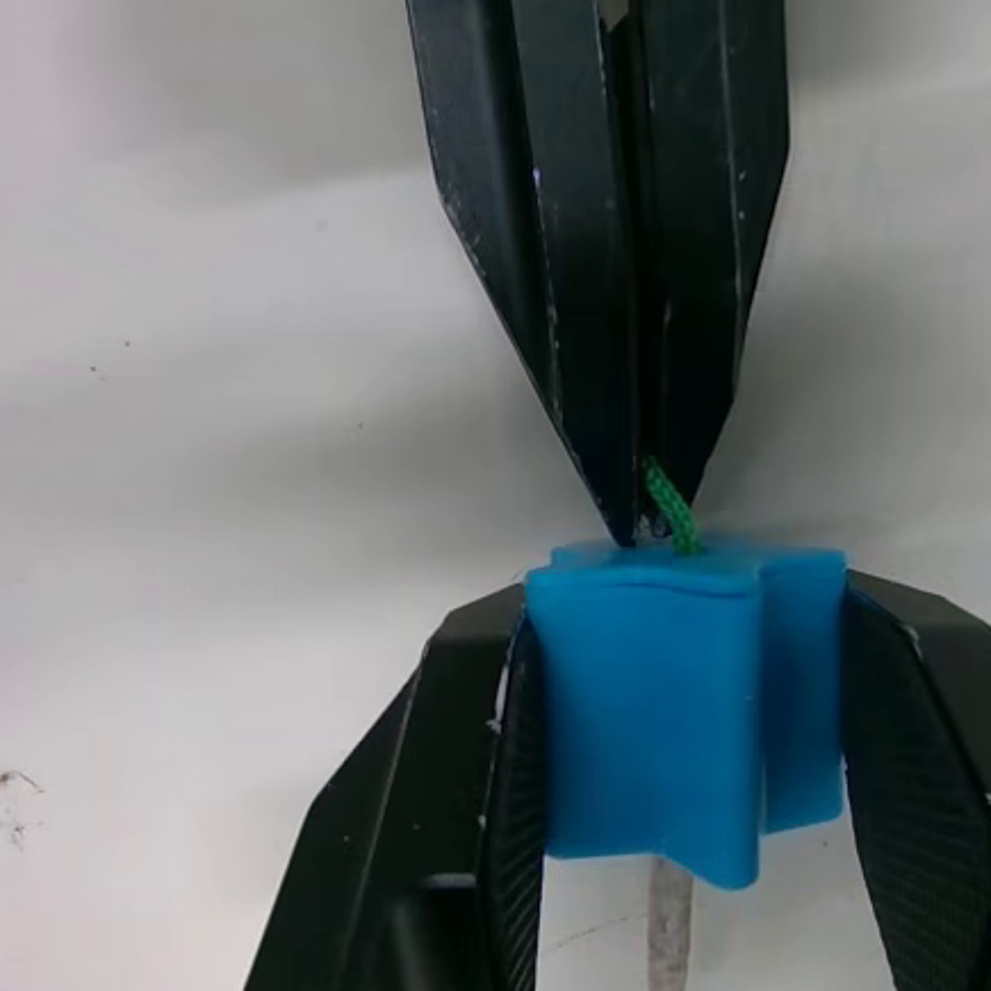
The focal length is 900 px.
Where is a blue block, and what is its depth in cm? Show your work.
Position in the image: (693, 689)
Endpoints: (685, 559), (685, 866)
Span in pixels = 866 − 559 = 307 px
Actual span ≈ 2.8 cm
Distance from the camera = focal length × actual span / span in pixels = 900 × 2.8 / 307 = 8.2 cm
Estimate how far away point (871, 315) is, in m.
0.106
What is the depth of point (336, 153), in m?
0.102
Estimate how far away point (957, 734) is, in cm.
6.5
